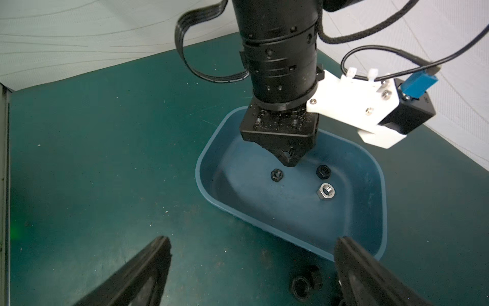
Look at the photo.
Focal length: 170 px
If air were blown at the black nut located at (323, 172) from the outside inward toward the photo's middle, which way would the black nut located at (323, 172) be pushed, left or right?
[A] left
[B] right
A
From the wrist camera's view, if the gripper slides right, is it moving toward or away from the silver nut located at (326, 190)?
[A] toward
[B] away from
A
